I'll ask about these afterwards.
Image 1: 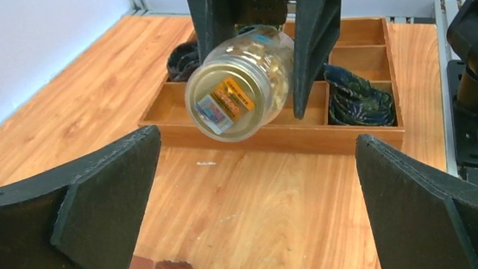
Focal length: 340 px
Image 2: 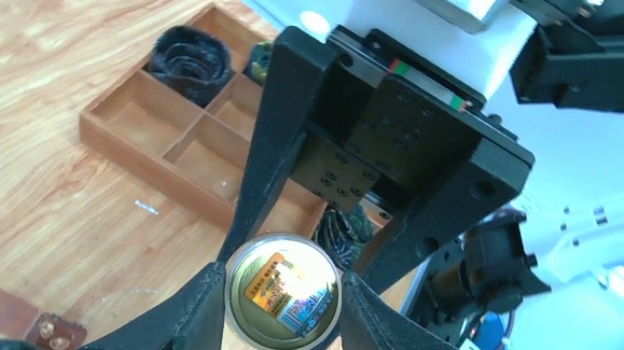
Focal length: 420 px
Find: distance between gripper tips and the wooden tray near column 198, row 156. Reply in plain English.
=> The wooden tray near column 198, row 156 lies roughly 36.5 cm from the fingertips.
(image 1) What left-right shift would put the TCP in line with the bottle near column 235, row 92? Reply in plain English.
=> With respect to the gripper tips, the lateral displacement of the bottle near column 235, row 92 is 0.9 cm left.
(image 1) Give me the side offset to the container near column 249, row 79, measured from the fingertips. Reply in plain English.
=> Relative to the jaws, the side-to-side position of the container near column 249, row 79 is 0.3 cm left.
